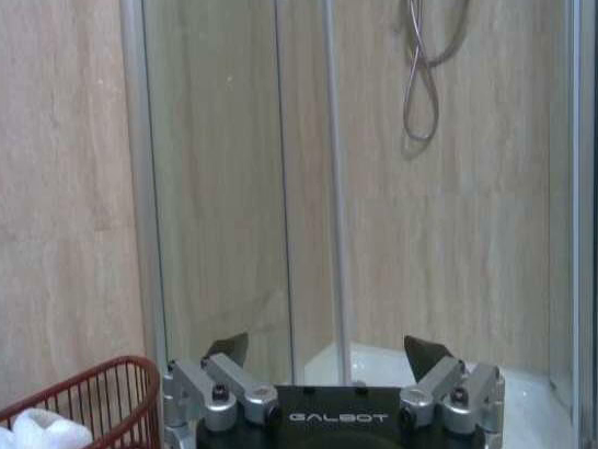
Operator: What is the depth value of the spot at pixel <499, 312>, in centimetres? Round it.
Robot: 115 centimeters
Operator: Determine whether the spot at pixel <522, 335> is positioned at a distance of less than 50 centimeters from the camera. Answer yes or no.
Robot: no
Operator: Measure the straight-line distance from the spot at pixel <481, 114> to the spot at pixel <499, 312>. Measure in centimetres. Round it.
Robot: 49 centimeters
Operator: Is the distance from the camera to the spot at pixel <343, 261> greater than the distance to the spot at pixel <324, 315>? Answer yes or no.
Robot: no
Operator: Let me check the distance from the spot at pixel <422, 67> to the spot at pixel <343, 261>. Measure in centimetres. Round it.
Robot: 86 centimeters
